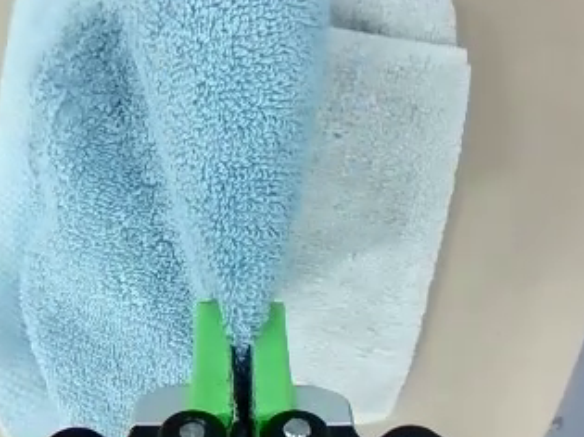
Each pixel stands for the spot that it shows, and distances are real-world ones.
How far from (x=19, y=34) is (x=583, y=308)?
27.6cm

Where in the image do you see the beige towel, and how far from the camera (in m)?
(393, 184), 0.261 m

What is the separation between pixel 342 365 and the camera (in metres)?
0.288

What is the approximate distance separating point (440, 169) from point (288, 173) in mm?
133

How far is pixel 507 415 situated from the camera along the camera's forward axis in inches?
12.16

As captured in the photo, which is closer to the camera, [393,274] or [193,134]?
[193,134]

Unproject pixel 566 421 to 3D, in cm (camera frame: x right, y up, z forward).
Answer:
(58.0, -42.5, 128.8)

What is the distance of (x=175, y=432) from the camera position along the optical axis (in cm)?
10.0

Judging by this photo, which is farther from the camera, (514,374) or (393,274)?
(514,374)

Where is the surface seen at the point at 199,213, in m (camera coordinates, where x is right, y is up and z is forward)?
(-0.019, 0.001, 0.137)

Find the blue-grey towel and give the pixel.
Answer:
[177,165]

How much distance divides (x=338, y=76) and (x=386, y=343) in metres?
0.114

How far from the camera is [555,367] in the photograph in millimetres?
298

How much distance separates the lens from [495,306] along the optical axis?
0.294m

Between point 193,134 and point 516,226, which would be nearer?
point 193,134

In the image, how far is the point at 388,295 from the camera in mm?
275

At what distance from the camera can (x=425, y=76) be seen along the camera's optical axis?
250 millimetres

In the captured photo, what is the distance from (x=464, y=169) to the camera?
28.0 centimetres

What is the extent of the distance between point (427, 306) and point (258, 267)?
180mm
